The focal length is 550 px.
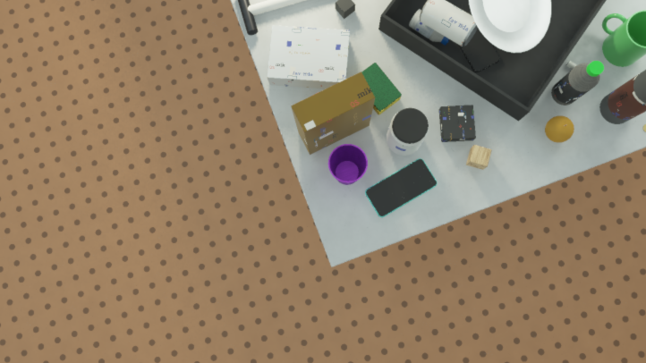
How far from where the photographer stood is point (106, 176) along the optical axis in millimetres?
1938

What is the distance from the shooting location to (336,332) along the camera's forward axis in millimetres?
1830

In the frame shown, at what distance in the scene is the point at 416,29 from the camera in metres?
1.319

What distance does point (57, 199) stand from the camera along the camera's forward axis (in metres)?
1.929

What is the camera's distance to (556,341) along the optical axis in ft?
5.927

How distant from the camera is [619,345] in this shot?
1.799m

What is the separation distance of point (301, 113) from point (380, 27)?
0.377m

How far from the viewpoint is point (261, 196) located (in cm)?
191.2

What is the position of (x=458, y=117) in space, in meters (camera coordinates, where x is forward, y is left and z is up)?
(1.283, -0.314, 0.148)

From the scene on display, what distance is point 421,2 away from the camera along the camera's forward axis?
1.357 m

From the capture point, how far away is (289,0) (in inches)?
52.99

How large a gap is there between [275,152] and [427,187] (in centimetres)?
78.4

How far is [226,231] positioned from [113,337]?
1.704ft

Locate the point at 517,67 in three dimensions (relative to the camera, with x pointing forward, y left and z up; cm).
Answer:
(132.4, -46.3, 27.1)

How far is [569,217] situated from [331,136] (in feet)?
3.475

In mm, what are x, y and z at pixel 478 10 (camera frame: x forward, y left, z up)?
(1230, -343, 378)

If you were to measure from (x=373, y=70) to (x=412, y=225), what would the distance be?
37.4 cm

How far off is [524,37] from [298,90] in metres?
0.537
